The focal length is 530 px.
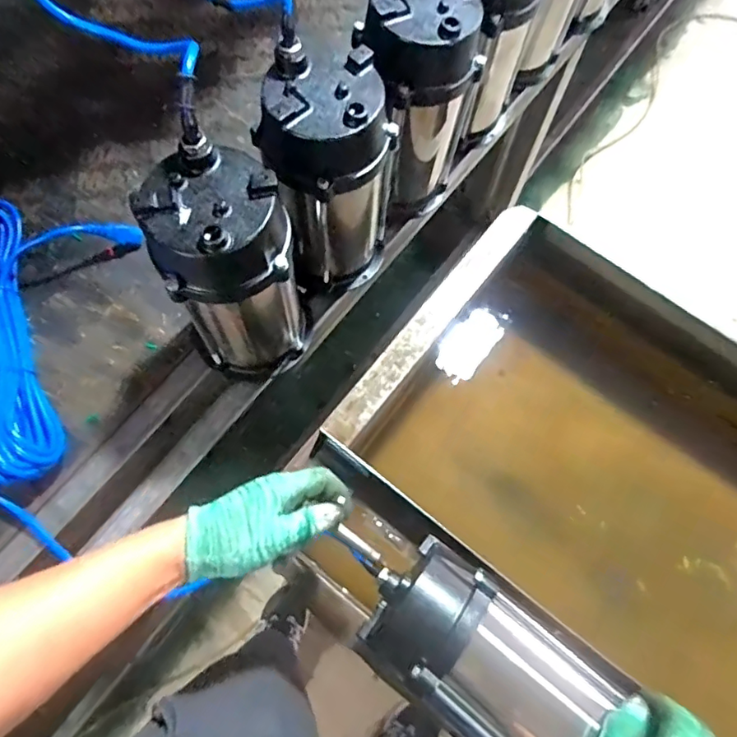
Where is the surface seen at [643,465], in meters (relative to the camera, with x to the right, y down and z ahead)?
(0.399, 0.140, 0.770)

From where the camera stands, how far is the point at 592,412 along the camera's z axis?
792 mm

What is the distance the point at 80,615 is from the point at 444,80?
1.838 feet

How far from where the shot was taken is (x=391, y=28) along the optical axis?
49.3 cm

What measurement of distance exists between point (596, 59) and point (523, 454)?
66.27 inches

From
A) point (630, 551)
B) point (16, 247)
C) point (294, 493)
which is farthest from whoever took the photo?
point (630, 551)

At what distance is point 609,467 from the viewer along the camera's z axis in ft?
2.551

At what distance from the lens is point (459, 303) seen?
69.0 centimetres

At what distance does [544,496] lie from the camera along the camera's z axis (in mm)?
812

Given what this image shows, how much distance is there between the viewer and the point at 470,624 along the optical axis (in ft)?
1.457

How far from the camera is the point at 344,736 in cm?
117.8

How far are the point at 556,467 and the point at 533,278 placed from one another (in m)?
0.297

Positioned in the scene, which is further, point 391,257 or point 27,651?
point 391,257

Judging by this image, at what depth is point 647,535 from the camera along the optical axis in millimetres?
761

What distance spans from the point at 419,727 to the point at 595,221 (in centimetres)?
140.7

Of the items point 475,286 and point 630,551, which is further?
point 630,551

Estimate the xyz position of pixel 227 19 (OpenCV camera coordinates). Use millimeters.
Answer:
(-218, -539, 818)

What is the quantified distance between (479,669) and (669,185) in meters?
1.738

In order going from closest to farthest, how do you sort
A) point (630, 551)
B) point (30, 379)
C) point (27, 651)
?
1. point (27, 651)
2. point (30, 379)
3. point (630, 551)

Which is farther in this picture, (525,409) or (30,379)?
(525,409)

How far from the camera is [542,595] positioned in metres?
0.773

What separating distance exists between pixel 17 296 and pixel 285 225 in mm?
395

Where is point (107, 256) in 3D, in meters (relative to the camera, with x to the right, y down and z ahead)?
(-0.343, -0.147, 0.696)
